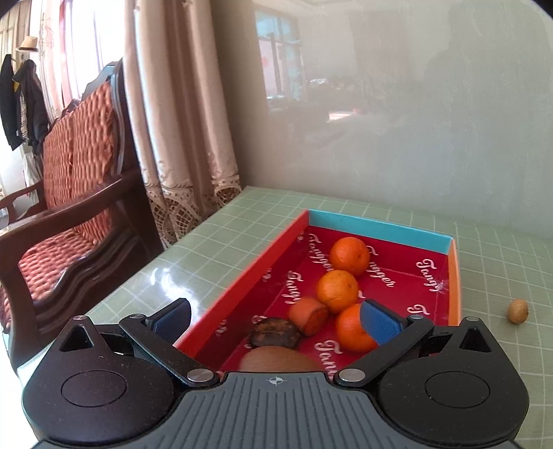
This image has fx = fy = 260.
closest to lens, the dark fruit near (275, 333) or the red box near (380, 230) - The dark fruit
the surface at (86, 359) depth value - 5.5 centimetres
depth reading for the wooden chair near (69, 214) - 39.9 centimetres
